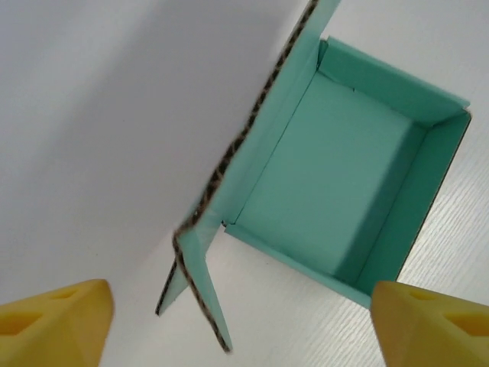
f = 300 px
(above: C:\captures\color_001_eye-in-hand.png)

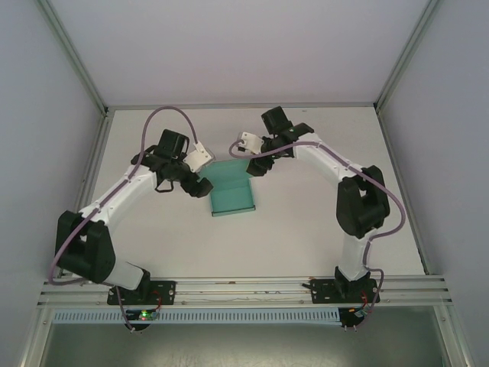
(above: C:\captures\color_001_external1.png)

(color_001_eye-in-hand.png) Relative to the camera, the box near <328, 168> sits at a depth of 23.7 centimetres.
